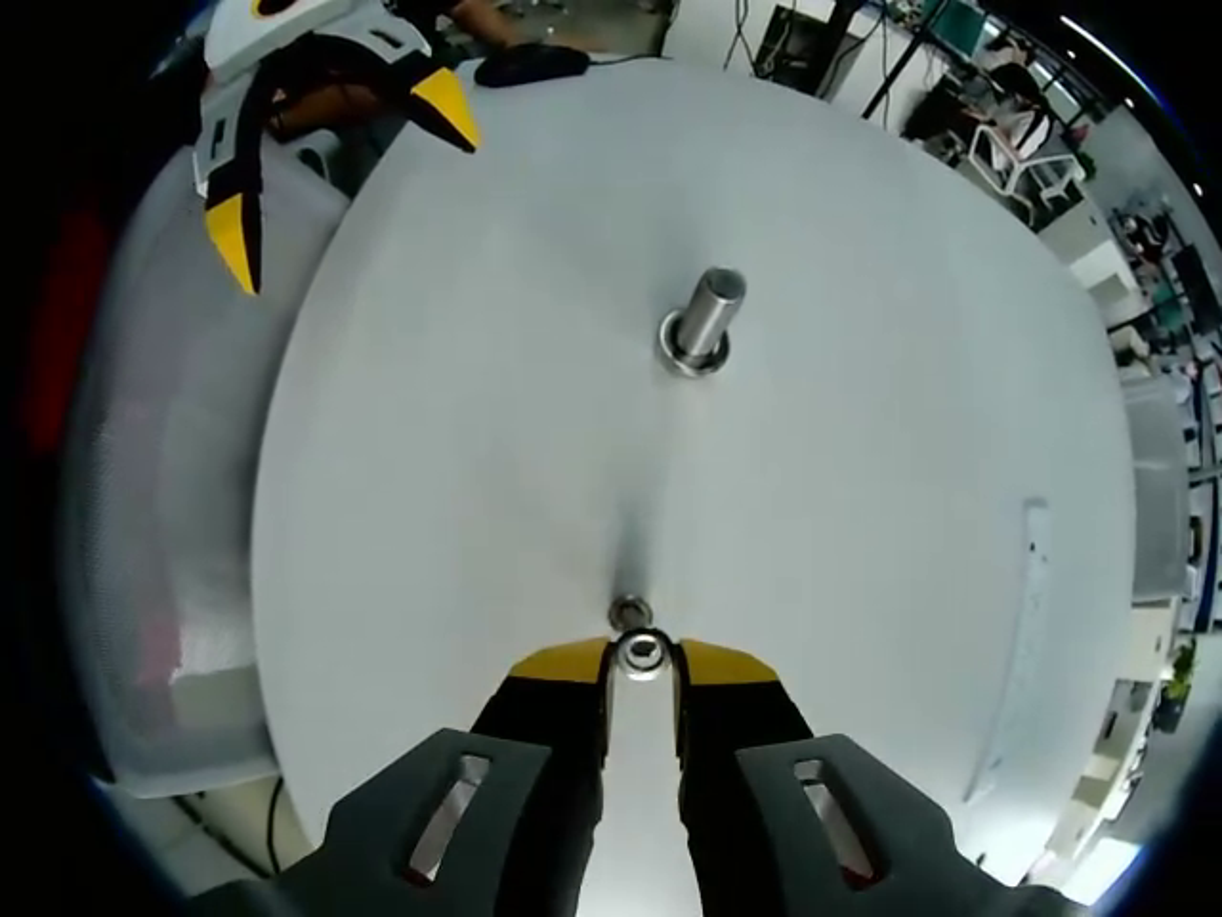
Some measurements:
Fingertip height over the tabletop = 2.3 inches
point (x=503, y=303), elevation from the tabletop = 0.0 inches
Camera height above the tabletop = 7.6 inches
